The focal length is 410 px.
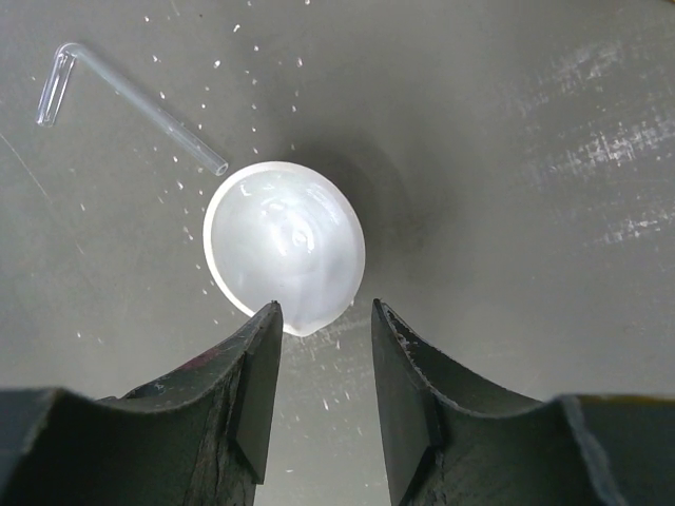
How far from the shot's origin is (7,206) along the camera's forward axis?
0.230 metres

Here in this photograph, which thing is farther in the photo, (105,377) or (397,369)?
(105,377)

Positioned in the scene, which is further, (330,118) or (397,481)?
(330,118)

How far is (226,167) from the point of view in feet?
0.581

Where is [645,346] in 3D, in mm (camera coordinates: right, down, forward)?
(108, 31, 143)

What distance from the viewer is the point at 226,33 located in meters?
0.162

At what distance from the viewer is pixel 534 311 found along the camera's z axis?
152 millimetres

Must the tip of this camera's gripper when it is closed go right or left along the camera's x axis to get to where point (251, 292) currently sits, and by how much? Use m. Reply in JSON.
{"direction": "left", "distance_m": 0.031}

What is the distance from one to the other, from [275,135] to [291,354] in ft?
0.322

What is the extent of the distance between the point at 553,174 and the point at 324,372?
124mm

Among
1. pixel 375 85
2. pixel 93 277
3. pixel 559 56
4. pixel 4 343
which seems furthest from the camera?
pixel 4 343

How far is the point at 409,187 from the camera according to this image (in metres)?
0.155

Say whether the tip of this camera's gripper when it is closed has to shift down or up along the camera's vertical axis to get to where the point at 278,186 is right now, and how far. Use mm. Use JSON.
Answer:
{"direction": "up", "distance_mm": 46}

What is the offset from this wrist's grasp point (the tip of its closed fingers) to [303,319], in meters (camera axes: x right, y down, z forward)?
(-0.010, 0.004, 0.011)

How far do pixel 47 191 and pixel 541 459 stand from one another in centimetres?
25.4

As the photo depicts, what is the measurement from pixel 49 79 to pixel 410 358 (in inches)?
8.52

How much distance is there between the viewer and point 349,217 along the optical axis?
14.6 centimetres

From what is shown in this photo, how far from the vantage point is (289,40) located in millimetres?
155

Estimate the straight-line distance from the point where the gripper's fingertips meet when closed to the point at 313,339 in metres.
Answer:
0.042

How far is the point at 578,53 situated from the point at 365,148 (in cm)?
7.4

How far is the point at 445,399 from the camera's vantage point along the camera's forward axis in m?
0.069

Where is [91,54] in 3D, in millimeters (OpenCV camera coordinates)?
(-112, -92, 185)

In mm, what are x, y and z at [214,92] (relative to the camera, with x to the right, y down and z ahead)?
(-51, -68, 171)

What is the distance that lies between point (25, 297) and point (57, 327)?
0.027m

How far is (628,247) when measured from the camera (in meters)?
0.137

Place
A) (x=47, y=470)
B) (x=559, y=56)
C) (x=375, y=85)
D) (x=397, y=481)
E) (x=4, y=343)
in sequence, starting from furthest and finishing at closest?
(x=4, y=343)
(x=375, y=85)
(x=559, y=56)
(x=397, y=481)
(x=47, y=470)

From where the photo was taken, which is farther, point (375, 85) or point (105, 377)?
point (105, 377)
